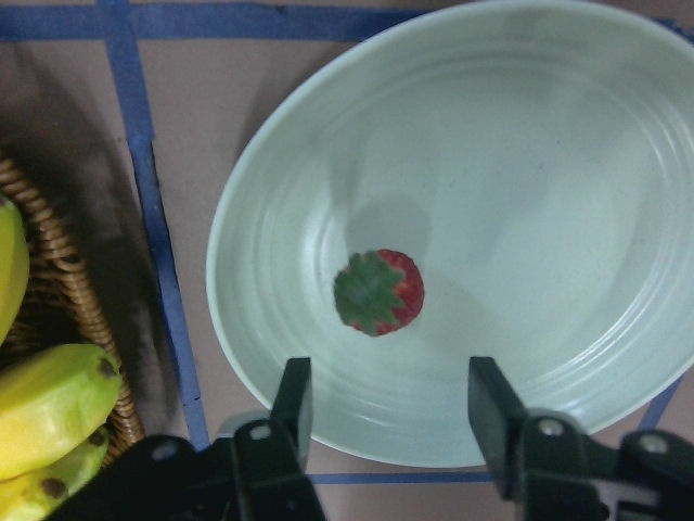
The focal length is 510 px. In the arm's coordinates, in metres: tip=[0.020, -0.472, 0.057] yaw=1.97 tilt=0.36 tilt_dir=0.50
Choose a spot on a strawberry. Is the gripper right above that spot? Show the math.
Strawberry: at (380, 288)
Going straight down, the gripper lands at: (382, 300)
Error right in the image ~ 0.000 m
Error up in the image ~ 0.004 m
Image right, in the arm's axes = (cos(yaw), sin(yaw)) = (cos(1.97), sin(1.97)) = (-0.389, 0.921)
Image up, in the arm's axes = (-sin(yaw), cos(yaw)) = (-0.921, -0.389)
Move = error right * image right + error up * image up = 0.000 * (-0.389, 0.921) + 0.004 * (-0.921, -0.389) = (-0.004, -0.002) m
New position = tip + move = (0.020, -0.472) + (-0.004, -0.002) = (0.016, -0.474) m
Distance to move = sqrt((-0.004)**2 + (-0.002)**2) = 0.004 m
Lined up (within 0.02 m)? 0.004 < 0.02, so yes
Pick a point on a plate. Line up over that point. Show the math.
Plate: at (502, 141)
Going straight down, the gripper lands at: (382, 300)
Error right in the image ~ 0.041 m
Error up in the image ~ 0.059 m
Image right, in the arm's axes = (cos(yaw), sin(yaw)) = (cos(1.97), sin(1.97)) = (-0.389, 0.921)
Image up, in the arm's axes = (-sin(yaw), cos(yaw)) = (-0.921, -0.389)
Move = error right * image right + error up * image up = 0.041 * (-0.389, 0.921) + 0.059 * (-0.921, -0.389) = (-0.070, 0.015) m
New position = tip + move = (0.020, -0.472) + (-0.070, 0.015) = (-0.050, -0.457) m
Distance to move = sqrt((-0.070)**2 + 0.015**2) = 0.072 m
Lined up to begin with (within 0.02 m)? 0.072 >= 0.02, so no
